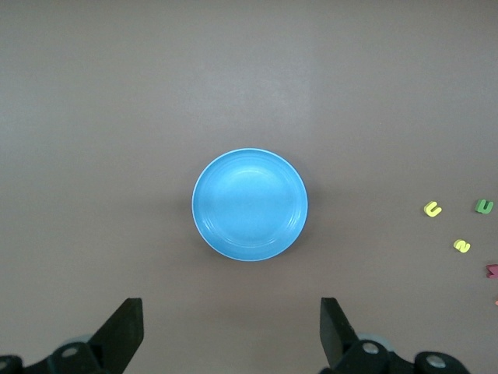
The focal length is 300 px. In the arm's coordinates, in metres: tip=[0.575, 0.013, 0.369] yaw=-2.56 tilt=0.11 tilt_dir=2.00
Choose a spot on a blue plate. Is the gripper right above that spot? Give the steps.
Blue plate: pixel (250, 199)
Going straight down, the gripper lands at: (249, 184)
Gap right in the image ~ 0.001 m
Gap up in the image ~ -0.026 m
Image right, in the arm's axes = (cos(yaw), sin(yaw)) = (cos(-2.56), sin(-2.56)) = (-0.836, -0.549)
Image up, in the arm's axes = (-sin(yaw), cos(yaw)) = (0.549, -0.836)
Move = gap right * image right + gap up * image up = 0.001 * (-0.836, -0.549) + (-0.026) * (0.549, -0.836) = (-0.015, 0.021) m
Target = tip + move = (0.575, 0.013) + (-0.015, 0.021) = (0.560, 0.034) m
Distance to move = sqrt((-0.015)**2 + 0.021**2) = 0.026 m
Lined up (within 0.02 m)? 0.026 >= 0.02, so no
